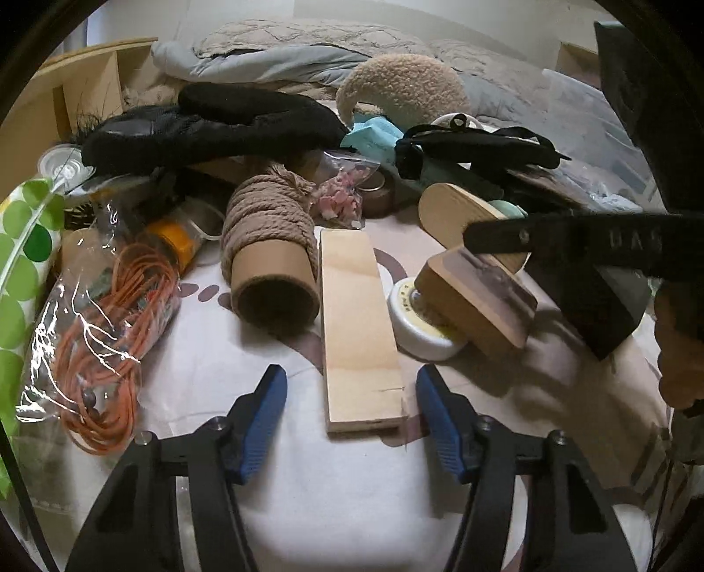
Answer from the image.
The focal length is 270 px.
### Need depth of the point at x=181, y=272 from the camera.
148 mm or so.

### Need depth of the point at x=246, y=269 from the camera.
109 mm or so.

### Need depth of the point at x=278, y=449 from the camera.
96 mm or so.

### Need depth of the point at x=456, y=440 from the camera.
68 mm or so.

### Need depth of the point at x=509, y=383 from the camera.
120 mm or so.

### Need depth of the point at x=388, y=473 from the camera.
92 mm or so.

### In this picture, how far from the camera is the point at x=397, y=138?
I'd say 189 mm.

